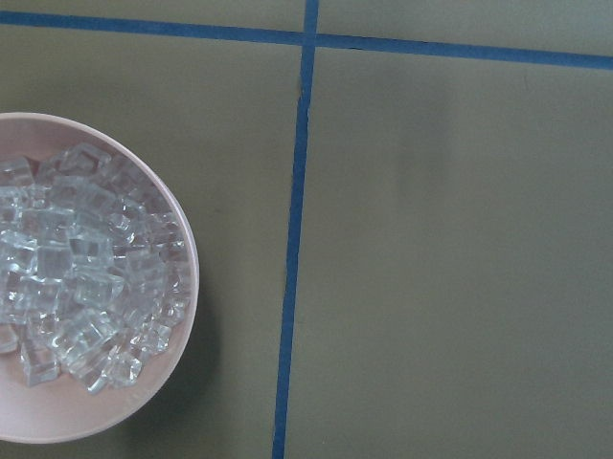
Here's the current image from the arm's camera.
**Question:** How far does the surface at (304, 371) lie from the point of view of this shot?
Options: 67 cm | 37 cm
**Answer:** 37 cm

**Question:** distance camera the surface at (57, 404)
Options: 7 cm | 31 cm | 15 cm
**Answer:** 31 cm

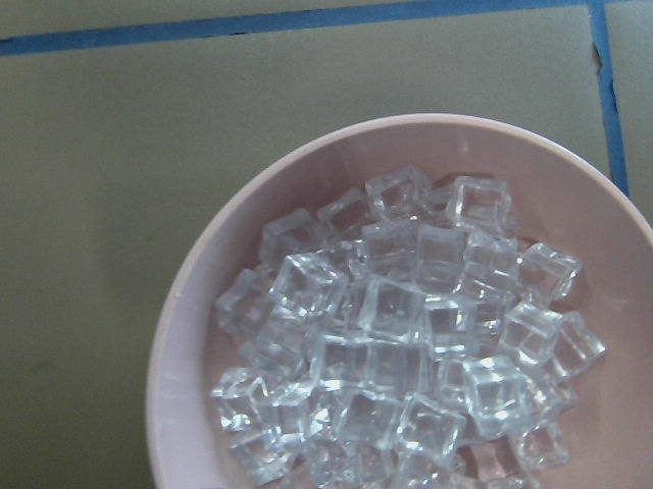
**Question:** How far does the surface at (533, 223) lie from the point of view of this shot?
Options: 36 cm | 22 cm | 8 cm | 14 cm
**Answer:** 22 cm

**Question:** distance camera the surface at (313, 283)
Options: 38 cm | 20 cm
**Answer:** 20 cm

